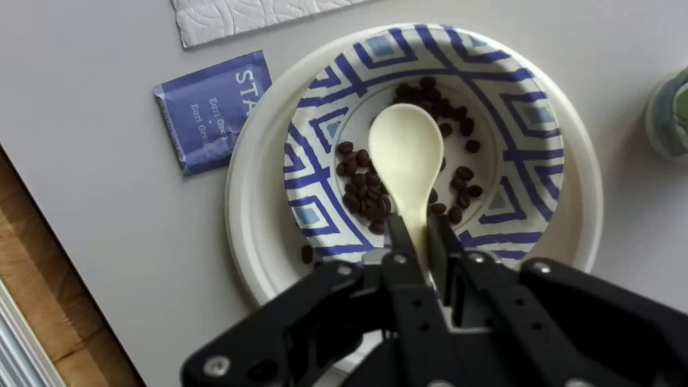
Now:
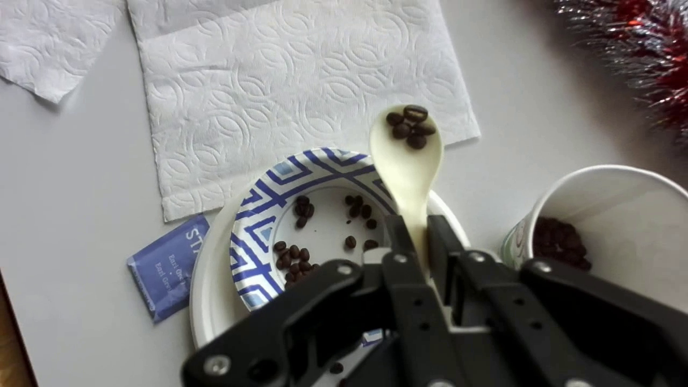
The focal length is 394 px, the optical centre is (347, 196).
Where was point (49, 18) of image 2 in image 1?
out of view
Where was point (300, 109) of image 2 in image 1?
out of view
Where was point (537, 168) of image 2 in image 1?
out of view
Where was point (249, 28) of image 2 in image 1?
out of view
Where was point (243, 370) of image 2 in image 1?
on the gripper
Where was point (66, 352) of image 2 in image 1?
[85, 208]
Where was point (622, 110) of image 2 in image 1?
out of view
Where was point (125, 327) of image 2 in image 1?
[151, 182]
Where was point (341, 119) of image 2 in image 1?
out of view
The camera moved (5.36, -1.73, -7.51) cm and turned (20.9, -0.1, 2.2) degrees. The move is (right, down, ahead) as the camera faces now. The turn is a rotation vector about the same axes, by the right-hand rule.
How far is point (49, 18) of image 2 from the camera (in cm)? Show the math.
Same point in image 1: out of view, so can't triangulate
Depth ≈ 39.2 cm
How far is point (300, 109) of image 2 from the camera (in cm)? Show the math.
Same point in image 1: out of view, so can't triangulate
Depth ≈ 34.6 cm
